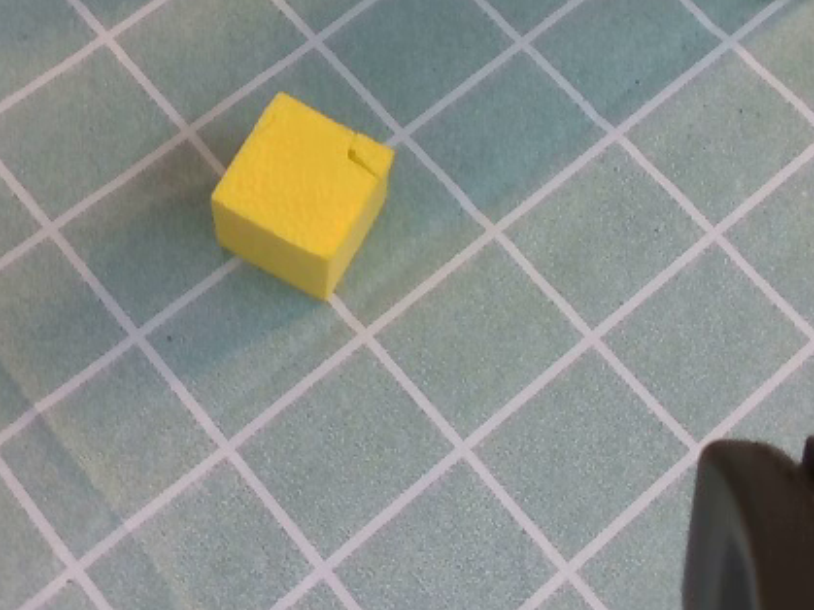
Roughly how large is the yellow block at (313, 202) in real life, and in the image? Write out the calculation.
Real size ≈ 4.0 cm
Edges: (235, 158), (365, 231)
Size in pixels = sqrt((365 - 235)^2 + (231 - 158)^2) = 149 px
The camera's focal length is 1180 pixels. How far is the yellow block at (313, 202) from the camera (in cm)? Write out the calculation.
Distance from the camera = focal length * real size / size in pixels = 1180 * 4.0 / 149 = 31.7 cm
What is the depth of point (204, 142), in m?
0.356
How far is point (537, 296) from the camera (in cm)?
34.0
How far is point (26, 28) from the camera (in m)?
0.370
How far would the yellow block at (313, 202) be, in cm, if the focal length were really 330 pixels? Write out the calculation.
Distance from the camera = focal length * real size / size in pixels = 330 * 4.0 / 149 = 8.9 cm
